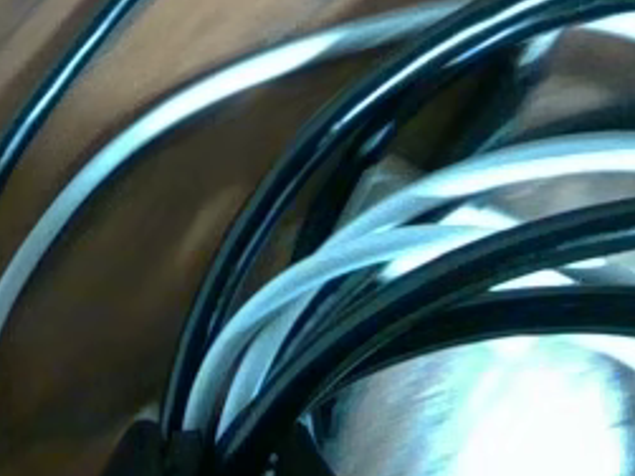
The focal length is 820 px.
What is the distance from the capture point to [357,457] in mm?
112

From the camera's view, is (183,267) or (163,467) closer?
(163,467)

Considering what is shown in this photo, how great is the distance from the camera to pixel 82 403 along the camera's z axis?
0.109m

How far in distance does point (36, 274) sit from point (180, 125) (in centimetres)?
2.8

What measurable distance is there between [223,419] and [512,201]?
46mm

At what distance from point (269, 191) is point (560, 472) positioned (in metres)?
0.053

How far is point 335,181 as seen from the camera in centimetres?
10.5

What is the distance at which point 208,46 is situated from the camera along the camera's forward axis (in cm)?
10.8

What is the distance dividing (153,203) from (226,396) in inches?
1.09

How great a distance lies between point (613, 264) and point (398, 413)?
33 millimetres

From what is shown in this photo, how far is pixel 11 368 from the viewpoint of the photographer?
0.355 ft

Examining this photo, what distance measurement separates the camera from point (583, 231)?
8.5cm

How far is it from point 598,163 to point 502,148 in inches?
0.52

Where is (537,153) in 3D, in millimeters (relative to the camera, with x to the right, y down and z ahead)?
(25, -10, 99)

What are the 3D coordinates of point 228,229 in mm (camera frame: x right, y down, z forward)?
(-12, -1, 104)

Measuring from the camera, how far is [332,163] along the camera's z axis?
0.105m

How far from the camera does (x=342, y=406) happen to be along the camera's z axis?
0.111 meters

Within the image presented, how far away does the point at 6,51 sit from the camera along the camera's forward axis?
0.106 metres

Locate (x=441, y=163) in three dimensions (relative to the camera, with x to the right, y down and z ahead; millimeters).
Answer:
(15, -10, 108)
